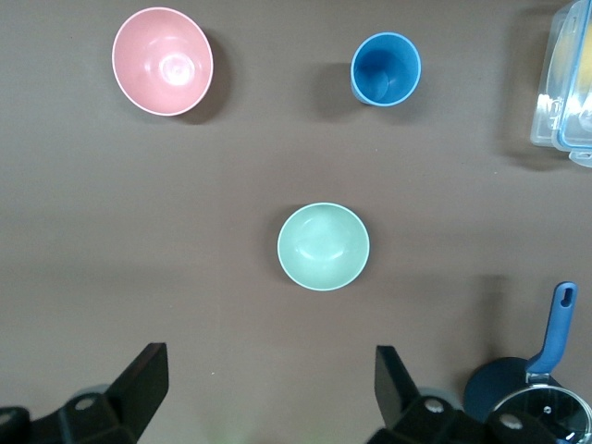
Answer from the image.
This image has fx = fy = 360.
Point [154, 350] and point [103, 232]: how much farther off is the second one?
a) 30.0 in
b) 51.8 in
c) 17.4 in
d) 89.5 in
c) 17.4 in
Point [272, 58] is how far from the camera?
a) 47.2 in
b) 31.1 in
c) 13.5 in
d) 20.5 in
d) 20.5 in
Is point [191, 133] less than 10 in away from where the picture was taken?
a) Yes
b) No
b) No
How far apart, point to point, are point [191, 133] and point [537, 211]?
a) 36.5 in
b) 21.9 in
b) 21.9 in
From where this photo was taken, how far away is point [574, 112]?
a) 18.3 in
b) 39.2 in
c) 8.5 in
a) 18.3 in
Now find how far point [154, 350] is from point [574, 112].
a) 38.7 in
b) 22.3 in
b) 22.3 in
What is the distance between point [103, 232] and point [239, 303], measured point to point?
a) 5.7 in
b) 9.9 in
b) 9.9 in
